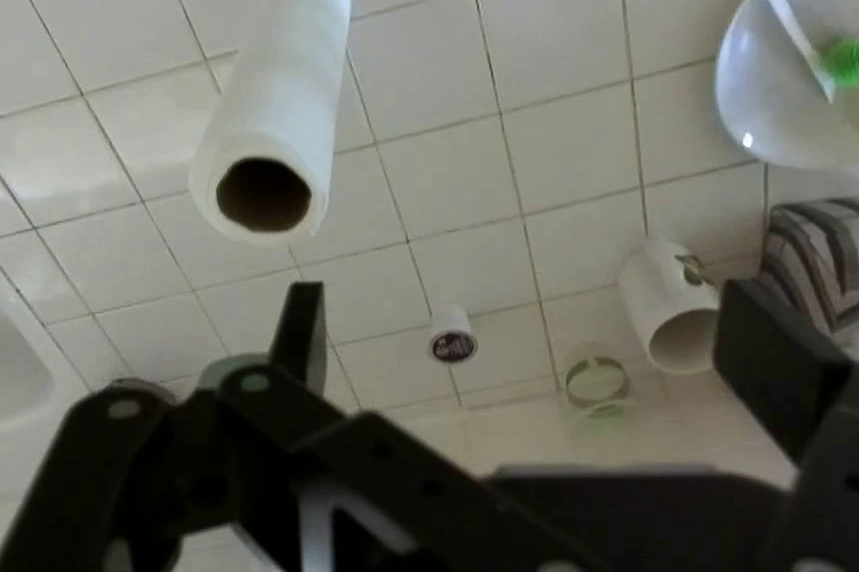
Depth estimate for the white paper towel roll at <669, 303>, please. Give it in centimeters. 64.8 centimeters
